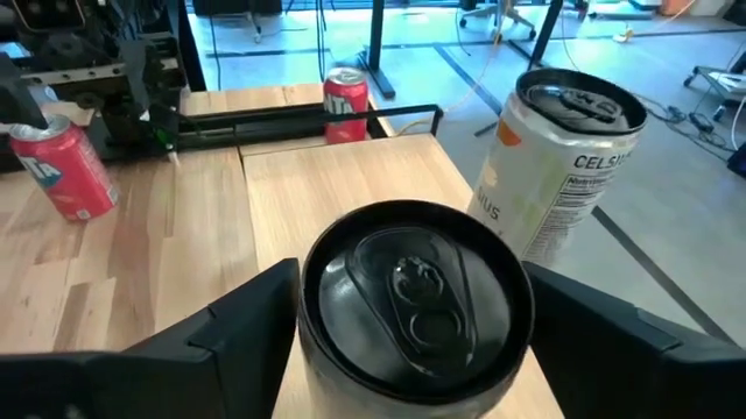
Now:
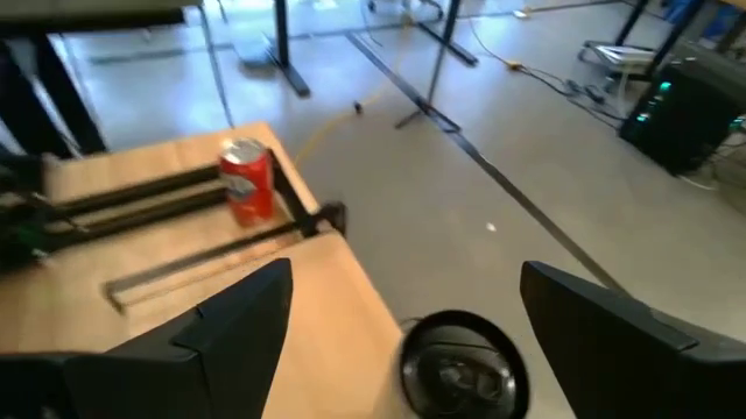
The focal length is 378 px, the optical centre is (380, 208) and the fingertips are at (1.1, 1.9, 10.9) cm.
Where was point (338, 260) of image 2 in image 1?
[427, 151]
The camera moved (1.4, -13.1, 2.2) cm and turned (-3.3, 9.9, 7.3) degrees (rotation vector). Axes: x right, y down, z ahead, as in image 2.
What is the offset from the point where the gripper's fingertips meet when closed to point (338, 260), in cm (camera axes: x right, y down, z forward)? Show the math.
Same point in image 1: (427, 151)
Lens distortion: small
With the camera's turn undone = (427, 151) rotated by (3.3, -9.9, -7.3) degrees = (353, 127)
Shift in y = 127 - 260 = -133 px
Pixels from centre = 127 - 208 = -81 px
Depth = (focal length * move down - pixels from centre * move ahead) / shift = (378 * (-13.1) - (-81) * 2.2) / (-133) = (-4951.8 - (-178.2)) / (-133) = -4773.6 / (-133) = 35.9 cm
Right of the camera = (x - centre x) * depth / focal length = (338 - 380) * 35.9 / 378 = -4.0 cm
Down from the camera = (y - centre y) * depth / focal length = (260 - 208) * 35.9 / 378 = 4.9 cm
From the fingertips = (right, down, depth) - fingertips = (-4.0, 4.9, 35.9) - (1.1, 1.9, 10.9) = (-5.1, 3.0, 25.0) cm
Between the fingers? no
